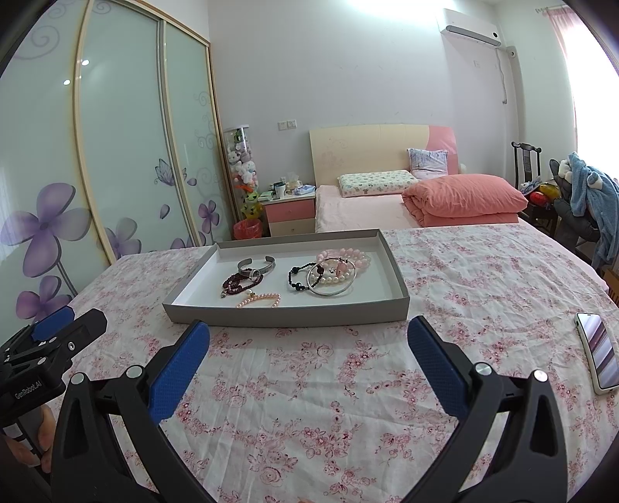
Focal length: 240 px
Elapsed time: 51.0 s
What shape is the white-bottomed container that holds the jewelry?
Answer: It is rectangular.
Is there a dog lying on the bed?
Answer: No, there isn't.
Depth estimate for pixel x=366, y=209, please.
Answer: 155 centimeters
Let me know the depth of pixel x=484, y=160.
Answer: 204 centimeters
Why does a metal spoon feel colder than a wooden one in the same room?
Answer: Metal conducts heat away from your hand faster than wood does.
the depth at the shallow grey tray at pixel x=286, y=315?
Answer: 27 centimeters
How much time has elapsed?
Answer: The elapsed time is 51.0 s.
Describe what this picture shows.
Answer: A gripper reaches over a floral-covered surface where a shallow tray holds several bracelets, with a pink bed, a sliding-door wardrobe and a chair in the bedroom behind.
